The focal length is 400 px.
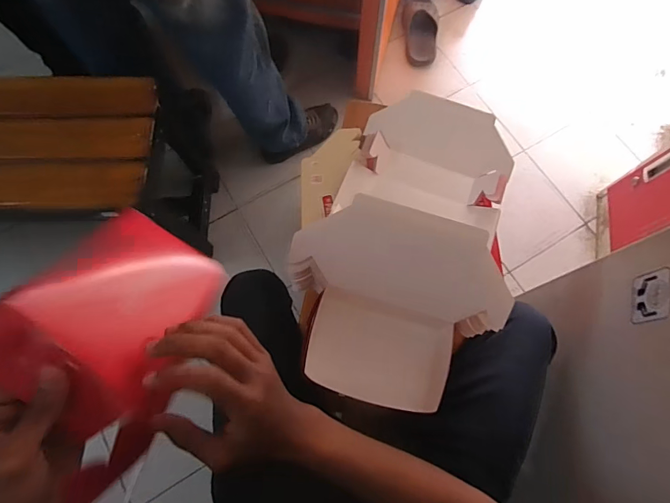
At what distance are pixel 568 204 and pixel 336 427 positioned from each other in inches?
43.03

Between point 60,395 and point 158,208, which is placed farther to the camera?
point 158,208

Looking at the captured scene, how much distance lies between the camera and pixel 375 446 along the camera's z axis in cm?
39.0

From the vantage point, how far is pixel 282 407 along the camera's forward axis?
0.329 metres

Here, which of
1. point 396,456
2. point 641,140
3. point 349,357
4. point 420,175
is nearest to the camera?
point 396,456

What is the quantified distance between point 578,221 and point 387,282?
0.915 metres

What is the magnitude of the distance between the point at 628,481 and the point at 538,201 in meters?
0.843

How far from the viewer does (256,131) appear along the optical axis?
99.3 cm

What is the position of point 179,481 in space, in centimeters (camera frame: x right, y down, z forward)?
(-37.8, 56.0, 98.3)

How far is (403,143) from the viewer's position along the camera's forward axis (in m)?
0.744

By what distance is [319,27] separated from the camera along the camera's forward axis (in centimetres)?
119.5

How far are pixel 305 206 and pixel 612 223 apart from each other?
85.0 cm

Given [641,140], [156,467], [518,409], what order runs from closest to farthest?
[518,409] → [156,467] → [641,140]

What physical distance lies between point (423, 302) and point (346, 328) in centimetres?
10.3

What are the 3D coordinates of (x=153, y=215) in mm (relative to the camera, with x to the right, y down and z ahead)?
(-351, -70, 779)

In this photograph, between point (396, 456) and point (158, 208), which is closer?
point (396, 456)

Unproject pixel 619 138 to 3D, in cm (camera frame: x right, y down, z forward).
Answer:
(86.8, -34.6, 123.3)

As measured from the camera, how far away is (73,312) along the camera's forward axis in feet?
0.903

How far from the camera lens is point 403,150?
0.746m

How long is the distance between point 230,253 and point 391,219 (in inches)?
28.24

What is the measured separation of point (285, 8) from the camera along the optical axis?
1.132 meters

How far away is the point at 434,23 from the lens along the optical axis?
132.9cm

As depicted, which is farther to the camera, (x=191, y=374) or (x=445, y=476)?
(x=445, y=476)
